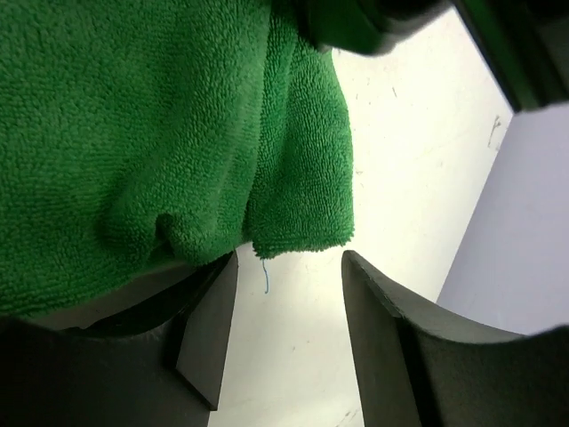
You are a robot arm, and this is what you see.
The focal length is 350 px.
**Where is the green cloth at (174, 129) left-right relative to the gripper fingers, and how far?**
About 27 mm to the left.

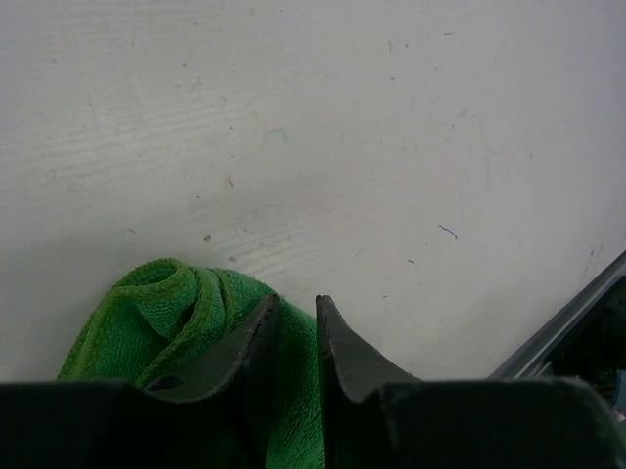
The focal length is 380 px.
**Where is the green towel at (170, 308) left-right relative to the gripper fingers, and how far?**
About 46 mm to the left.

